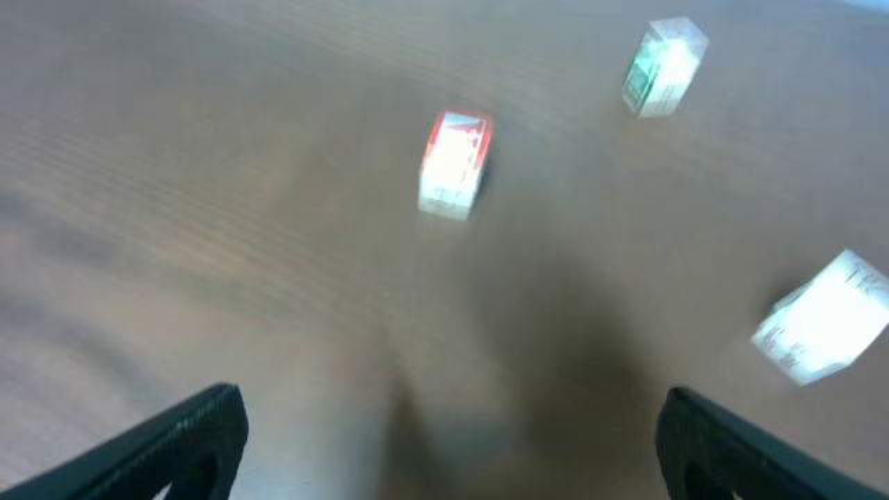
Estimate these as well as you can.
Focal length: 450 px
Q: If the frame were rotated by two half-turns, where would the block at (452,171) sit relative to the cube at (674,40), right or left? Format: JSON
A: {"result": "left"}
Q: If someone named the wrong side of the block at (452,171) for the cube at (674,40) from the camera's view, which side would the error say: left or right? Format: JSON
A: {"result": "left"}
